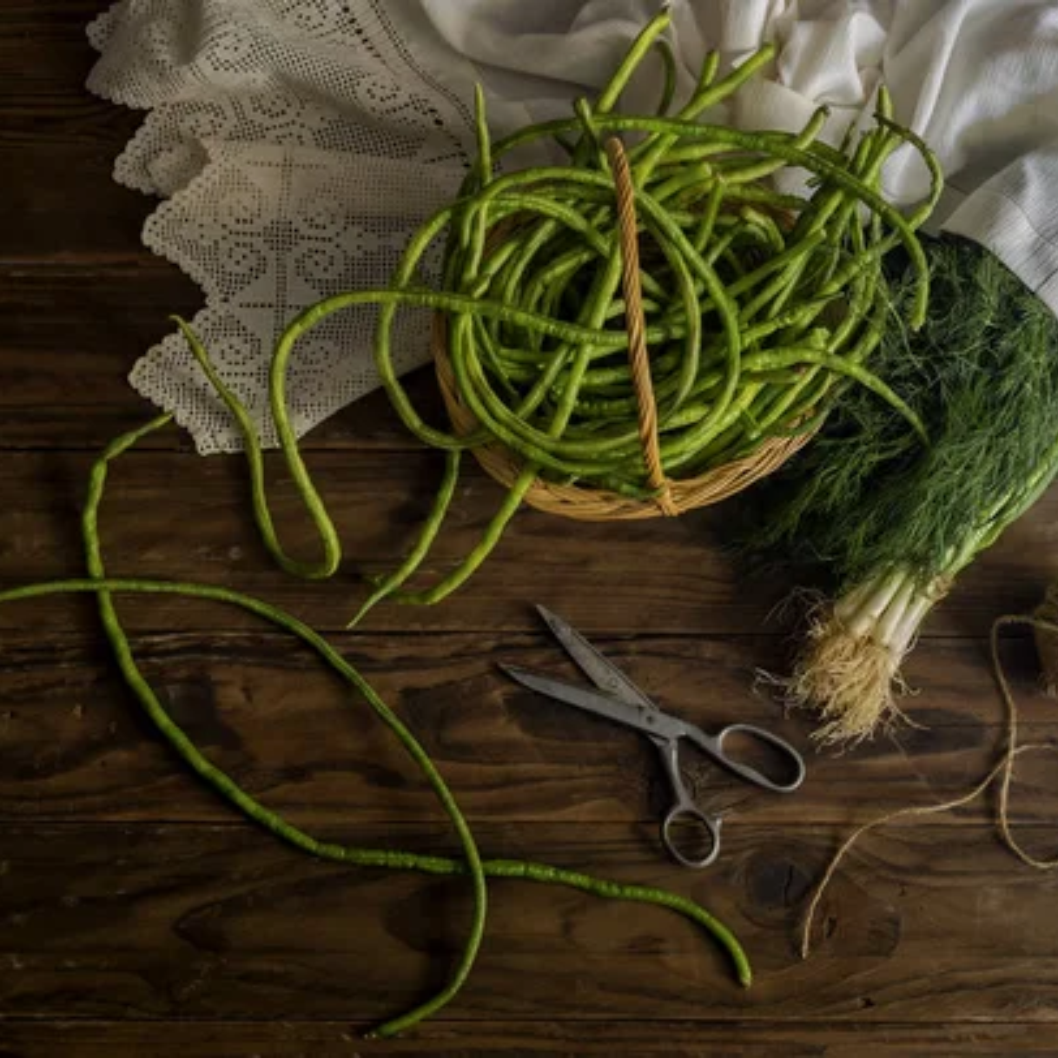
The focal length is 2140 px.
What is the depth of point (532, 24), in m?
1.522
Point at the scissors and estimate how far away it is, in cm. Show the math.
Position in the image: (657, 733)
Edge pixels: (538, 611), (790, 790)
Size in pixels = sqrt((790 - 538)^2 + (790 - 611)^2) = 309 px
True size ≈ 21.1 cm
Distance = focal length * true size / size in pixels = 2140 * 21.1 / 309 = 146.1 cm
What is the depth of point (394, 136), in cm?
153.4
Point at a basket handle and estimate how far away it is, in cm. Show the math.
Position in the image: (637, 329)
Edge pixels: (613, 136), (665, 514)
Size in pixels = sqrt((665 - 613)^2 + (514 - 136)^2) = 382 px
True size ≈ 22.3 cm
Distance = focal length * true size / size in pixels = 2140 * 22.3 / 382 = 124.9 cm
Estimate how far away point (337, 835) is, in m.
1.459
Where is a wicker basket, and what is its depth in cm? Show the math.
Position in the image: (647, 418)
Edge pixels: (608, 142), (676, 514)
Size in pixels = sqrt((676 - 608)^2 + (514 - 142)^2) = 378 px
True size ≈ 24.3 cm
Distance = focal length * true size / size in pixels = 2140 * 24.3 / 378 = 137.6 cm
